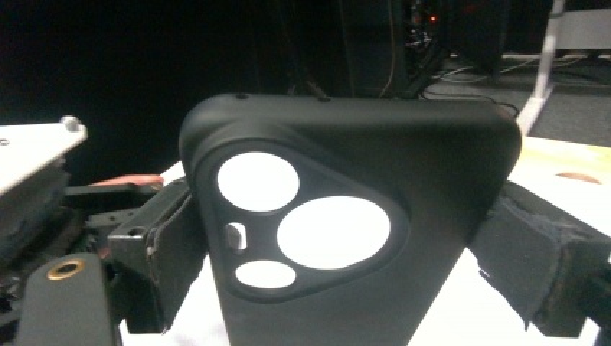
- farther item, the point at column 173, row 88 vs the point at column 311, row 216: The point at column 173, row 88.
- depth to the point at column 562, row 80: 156.6 cm.
- the point at column 314, row 36 depth value: 144.7 cm.
